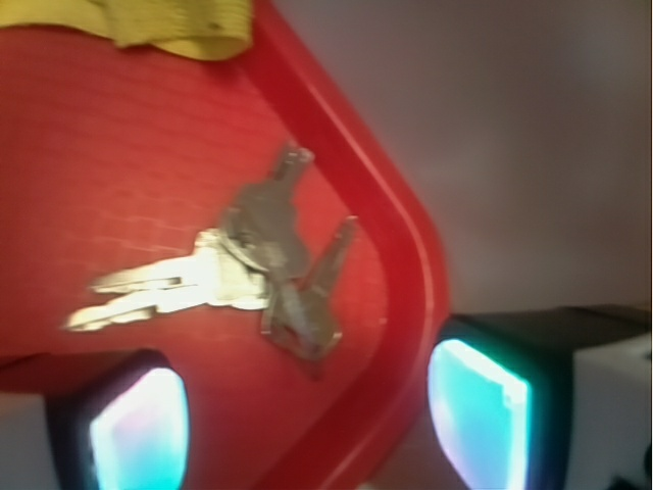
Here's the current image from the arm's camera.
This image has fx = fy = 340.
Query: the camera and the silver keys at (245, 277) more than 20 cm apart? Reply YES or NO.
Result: NO
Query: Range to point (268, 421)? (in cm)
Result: 10.8 cm
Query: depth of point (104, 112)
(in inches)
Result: 4.2 in
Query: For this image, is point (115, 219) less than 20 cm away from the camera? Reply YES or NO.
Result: YES
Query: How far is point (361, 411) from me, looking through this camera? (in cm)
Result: 11.2 cm
